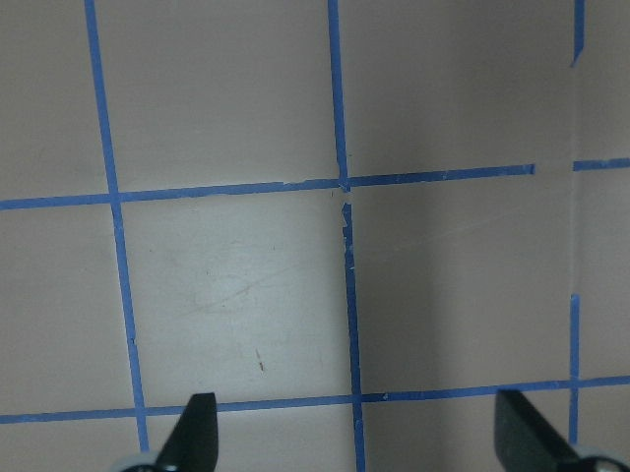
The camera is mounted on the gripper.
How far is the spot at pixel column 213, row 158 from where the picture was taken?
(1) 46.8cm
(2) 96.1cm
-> (1)
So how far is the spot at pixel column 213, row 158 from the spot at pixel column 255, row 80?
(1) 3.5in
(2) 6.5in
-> (1)
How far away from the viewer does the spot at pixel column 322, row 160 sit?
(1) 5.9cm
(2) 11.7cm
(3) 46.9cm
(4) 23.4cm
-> (3)
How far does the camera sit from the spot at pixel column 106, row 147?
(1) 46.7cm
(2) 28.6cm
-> (1)
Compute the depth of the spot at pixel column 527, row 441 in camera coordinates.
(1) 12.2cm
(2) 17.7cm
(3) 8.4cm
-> (1)
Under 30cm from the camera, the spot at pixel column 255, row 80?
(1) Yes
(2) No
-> (2)
